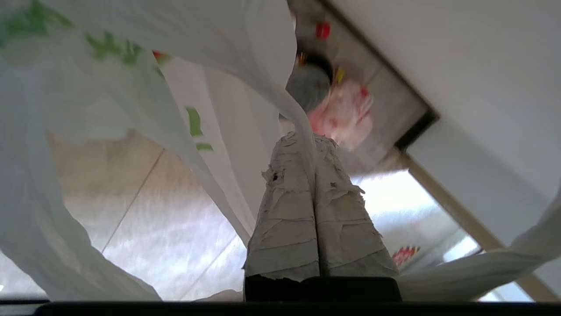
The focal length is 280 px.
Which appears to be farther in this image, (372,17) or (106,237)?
(106,237)

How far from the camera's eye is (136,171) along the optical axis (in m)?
0.642

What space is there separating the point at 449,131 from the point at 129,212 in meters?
1.092

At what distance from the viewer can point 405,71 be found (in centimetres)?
79.8

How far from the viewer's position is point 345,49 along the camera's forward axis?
67.1 cm

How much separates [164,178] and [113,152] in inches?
5.19

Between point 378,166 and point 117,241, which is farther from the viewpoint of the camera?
point 378,166

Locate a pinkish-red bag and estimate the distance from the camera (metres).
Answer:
(344, 114), 0.772 metres

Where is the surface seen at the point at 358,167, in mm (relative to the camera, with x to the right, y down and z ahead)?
(273, 29, 1010)

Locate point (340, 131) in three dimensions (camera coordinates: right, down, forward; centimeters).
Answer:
(16.6, -8.0, 80.4)

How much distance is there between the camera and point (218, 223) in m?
0.887

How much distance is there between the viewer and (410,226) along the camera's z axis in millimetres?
1582

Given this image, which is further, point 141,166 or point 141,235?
point 141,235

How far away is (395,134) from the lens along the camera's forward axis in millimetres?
975

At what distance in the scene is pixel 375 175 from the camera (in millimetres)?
1099

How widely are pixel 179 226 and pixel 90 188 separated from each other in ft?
0.876

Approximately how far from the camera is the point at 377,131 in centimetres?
92.2

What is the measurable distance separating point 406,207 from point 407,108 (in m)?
0.664
